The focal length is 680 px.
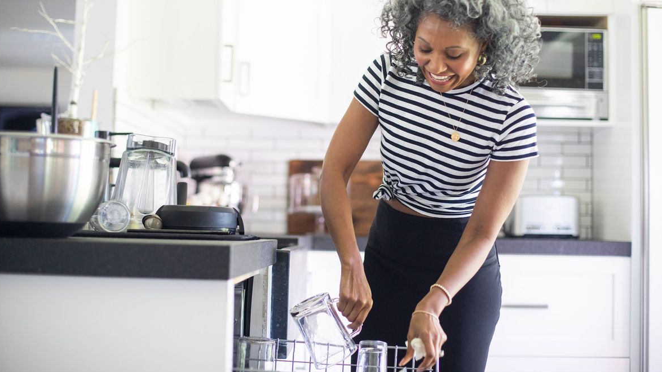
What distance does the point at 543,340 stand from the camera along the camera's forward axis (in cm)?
253

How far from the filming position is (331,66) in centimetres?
288

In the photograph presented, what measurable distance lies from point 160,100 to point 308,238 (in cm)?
82

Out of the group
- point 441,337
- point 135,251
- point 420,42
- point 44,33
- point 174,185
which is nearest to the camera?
point 135,251

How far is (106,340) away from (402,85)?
0.78 m

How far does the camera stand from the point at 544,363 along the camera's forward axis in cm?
252

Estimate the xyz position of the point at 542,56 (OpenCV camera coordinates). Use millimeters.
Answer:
(881, -538, 2821)

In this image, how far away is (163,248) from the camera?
0.78 m

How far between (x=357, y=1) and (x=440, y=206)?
171 cm

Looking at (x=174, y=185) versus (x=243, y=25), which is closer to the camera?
(x=174, y=185)

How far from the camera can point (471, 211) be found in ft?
4.74

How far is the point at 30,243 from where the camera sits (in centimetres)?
80

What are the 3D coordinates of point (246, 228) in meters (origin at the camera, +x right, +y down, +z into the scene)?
(-0.39, 0.20, 3.17)

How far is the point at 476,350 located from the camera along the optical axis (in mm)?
1295

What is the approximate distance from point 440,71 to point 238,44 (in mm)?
1492

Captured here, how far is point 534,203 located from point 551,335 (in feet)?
1.85

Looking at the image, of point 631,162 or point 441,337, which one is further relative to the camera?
point 631,162

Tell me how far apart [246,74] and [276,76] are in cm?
17

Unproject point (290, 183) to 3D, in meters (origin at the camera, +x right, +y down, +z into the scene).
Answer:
(-0.19, -0.01, 3.12)

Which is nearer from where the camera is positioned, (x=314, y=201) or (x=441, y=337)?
(x=441, y=337)

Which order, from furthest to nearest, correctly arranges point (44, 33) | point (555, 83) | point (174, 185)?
point (555, 83) > point (44, 33) > point (174, 185)

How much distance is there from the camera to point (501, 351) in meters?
2.52

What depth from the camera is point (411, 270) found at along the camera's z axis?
1.40 metres
